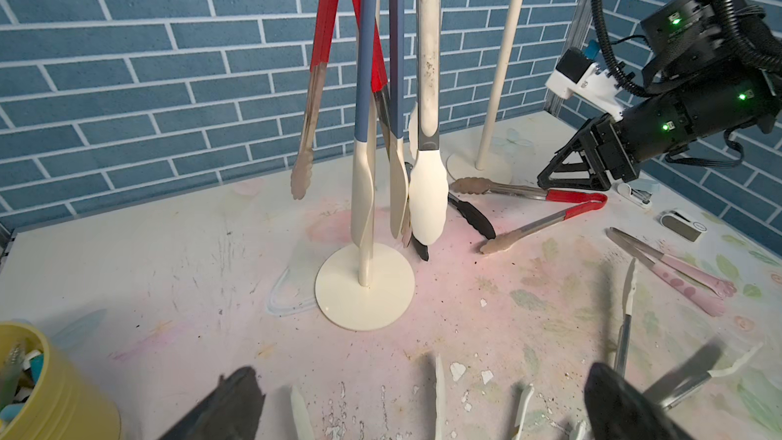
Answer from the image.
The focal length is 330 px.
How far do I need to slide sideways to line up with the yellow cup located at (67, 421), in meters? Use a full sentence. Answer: The lateral move that lines the hand up with the yellow cup located at (67, 421) is 0.256 m left.
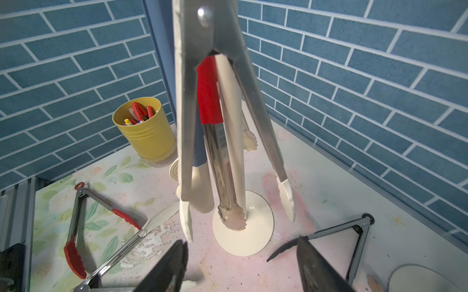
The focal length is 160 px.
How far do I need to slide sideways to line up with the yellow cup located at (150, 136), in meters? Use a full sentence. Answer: The lateral move that lines the hand up with the yellow cup located at (150, 136) is 0.220 m left.
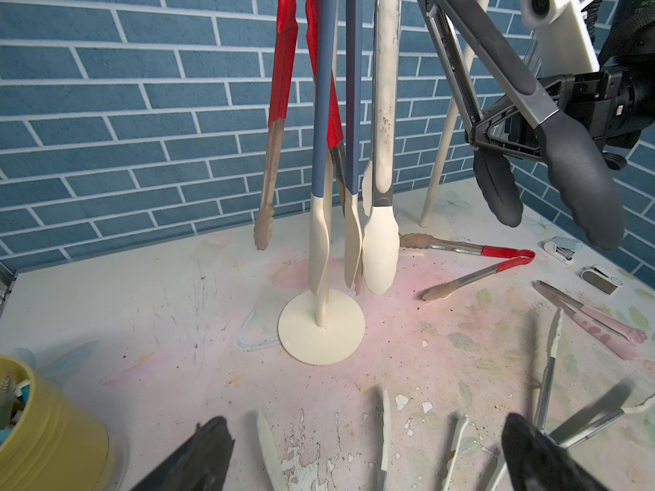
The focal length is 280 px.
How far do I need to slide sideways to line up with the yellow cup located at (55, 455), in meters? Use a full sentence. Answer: The lateral move that lines the hand up with the yellow cup located at (55, 455) is 0.249 m left.
